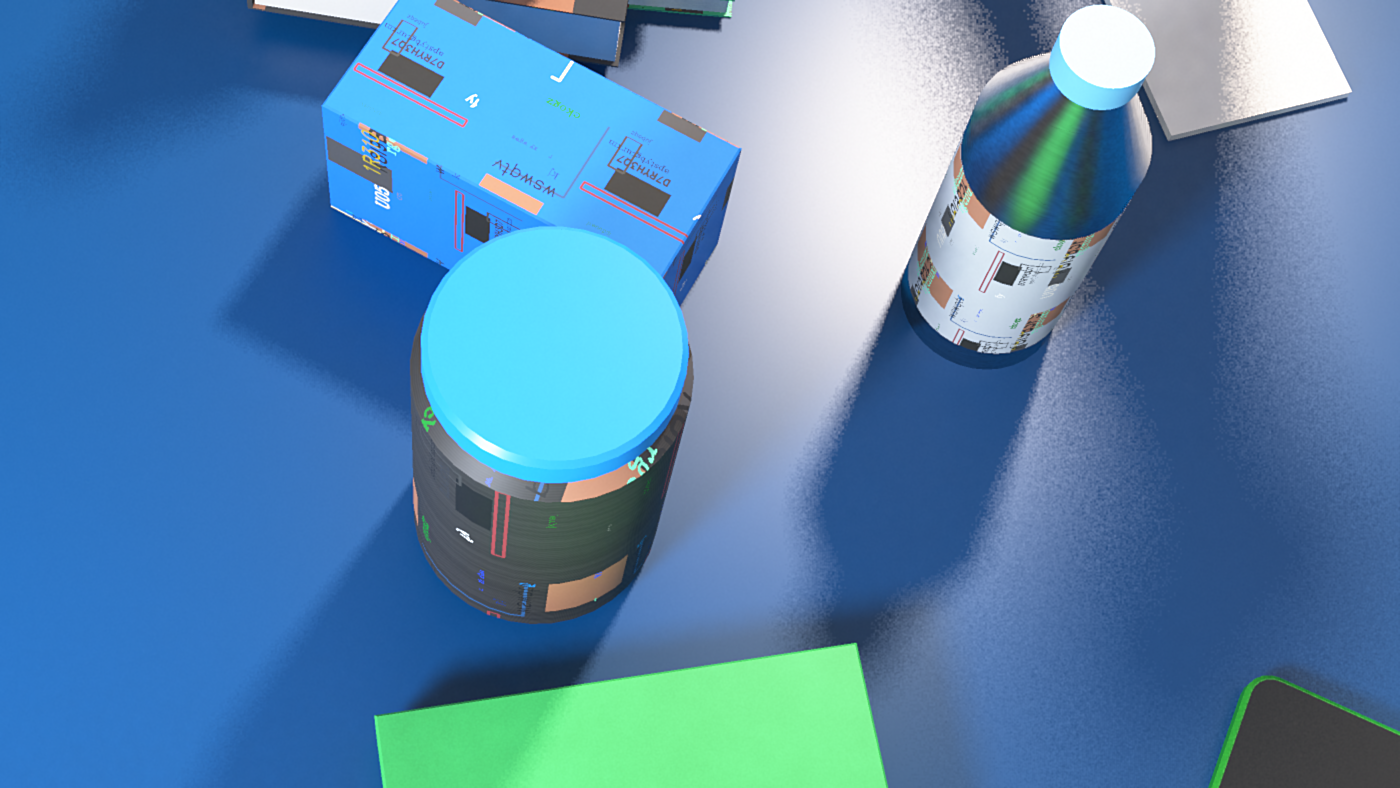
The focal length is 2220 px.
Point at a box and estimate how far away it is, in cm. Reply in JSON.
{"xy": [515, 147], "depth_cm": 76.7}
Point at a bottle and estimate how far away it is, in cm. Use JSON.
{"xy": [1032, 193], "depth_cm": 72.0}
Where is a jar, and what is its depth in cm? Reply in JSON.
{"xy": [546, 421], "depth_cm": 65.0}
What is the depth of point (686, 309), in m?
0.833
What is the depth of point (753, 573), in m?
0.794
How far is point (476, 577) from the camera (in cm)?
74.1
